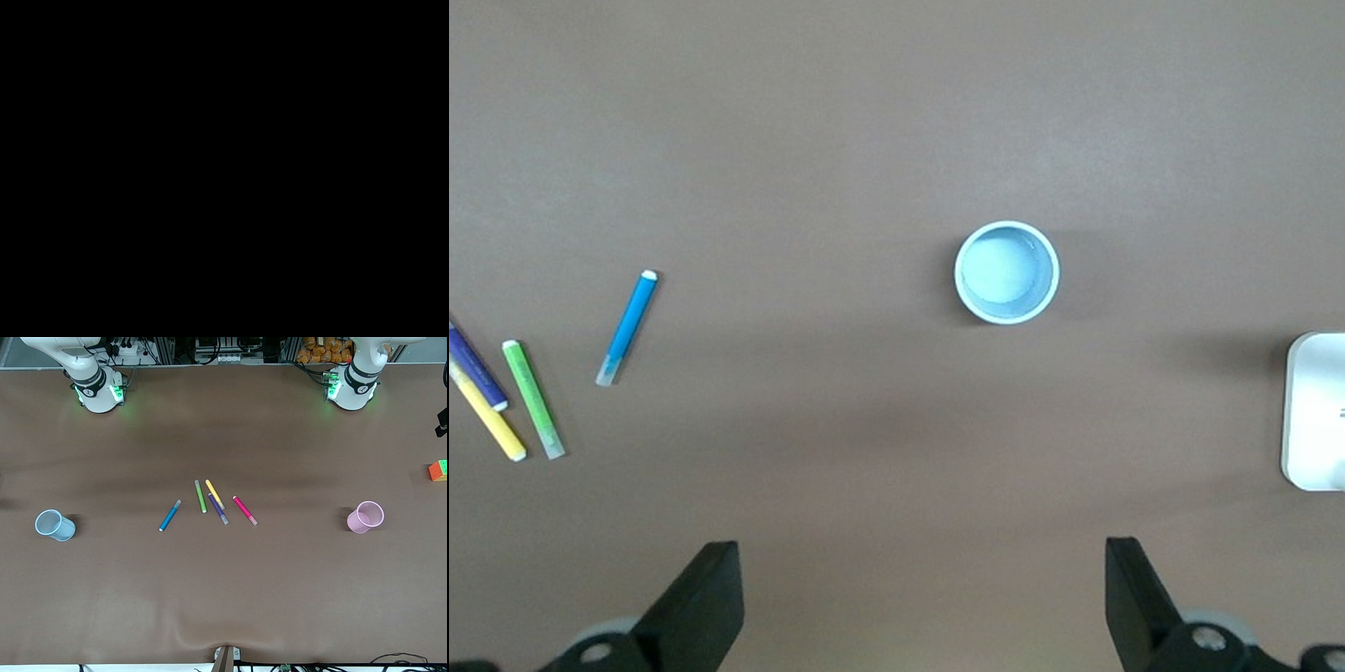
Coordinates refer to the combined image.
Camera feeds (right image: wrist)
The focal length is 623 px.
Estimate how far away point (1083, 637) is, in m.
0.69
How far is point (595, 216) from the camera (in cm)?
63.1
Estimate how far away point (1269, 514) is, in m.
0.67
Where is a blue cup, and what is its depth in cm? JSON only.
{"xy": [1007, 273], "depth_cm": 62.9}
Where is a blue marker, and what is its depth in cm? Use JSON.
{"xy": [627, 326], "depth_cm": 63.5}
